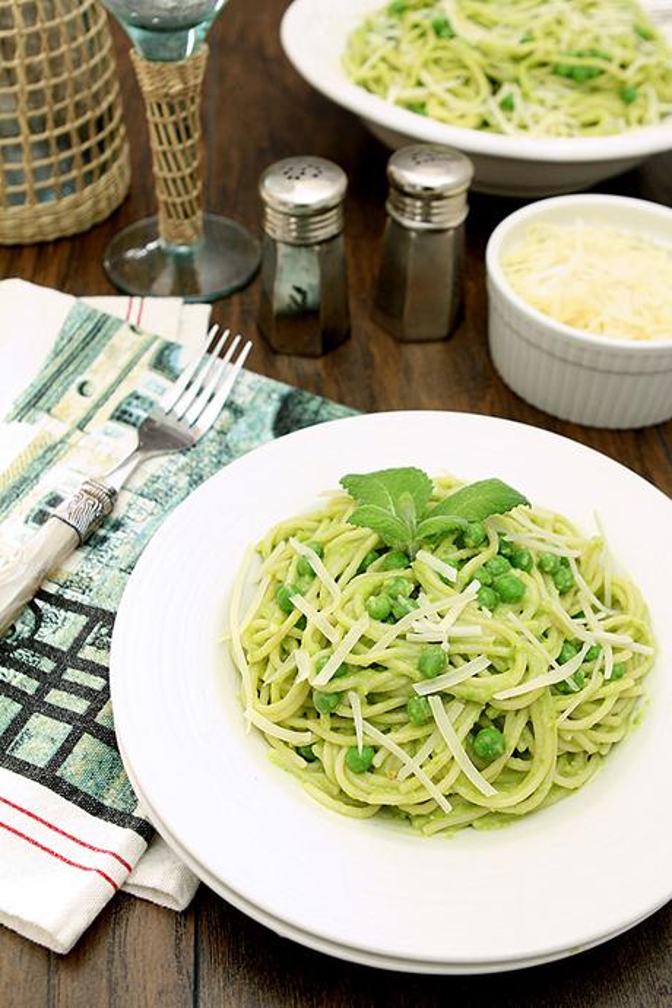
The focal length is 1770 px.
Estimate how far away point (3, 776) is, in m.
0.67
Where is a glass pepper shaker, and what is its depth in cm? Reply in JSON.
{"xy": [304, 256], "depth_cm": 87.1}
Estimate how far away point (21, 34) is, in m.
0.89
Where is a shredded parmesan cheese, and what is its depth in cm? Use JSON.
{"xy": [459, 748], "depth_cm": 63.7}
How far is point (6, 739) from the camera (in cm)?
68.8
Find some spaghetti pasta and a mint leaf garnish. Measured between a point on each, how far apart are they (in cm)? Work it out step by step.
Spaghetti pasta: at (437, 677), depth ≈ 64.2 cm
Mint leaf garnish: at (412, 500), depth ≈ 69.3 cm
Gap across the image ≈ 6.5 cm
Depth gap = 69.3 − 64.2 = 5.1 cm
Total distance = √(gap across the image² + depth gap²) = √(6.5² + 5.1²) = 8.3 cm
